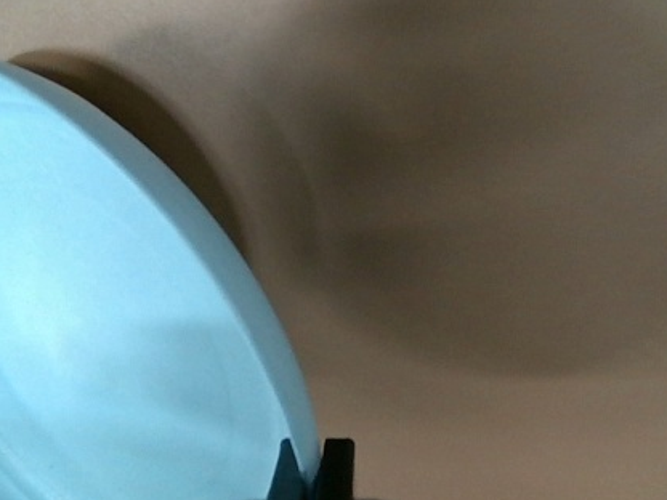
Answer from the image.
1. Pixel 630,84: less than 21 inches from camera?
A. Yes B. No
A
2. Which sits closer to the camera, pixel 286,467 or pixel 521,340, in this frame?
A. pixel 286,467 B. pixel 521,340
A
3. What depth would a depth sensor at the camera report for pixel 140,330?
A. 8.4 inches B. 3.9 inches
A
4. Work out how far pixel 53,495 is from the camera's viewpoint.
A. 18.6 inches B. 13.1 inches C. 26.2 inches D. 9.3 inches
D
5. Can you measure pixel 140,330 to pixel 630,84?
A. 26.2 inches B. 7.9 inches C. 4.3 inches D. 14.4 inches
B
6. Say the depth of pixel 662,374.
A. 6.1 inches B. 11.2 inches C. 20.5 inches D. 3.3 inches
B
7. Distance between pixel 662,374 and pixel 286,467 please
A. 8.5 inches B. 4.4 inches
A
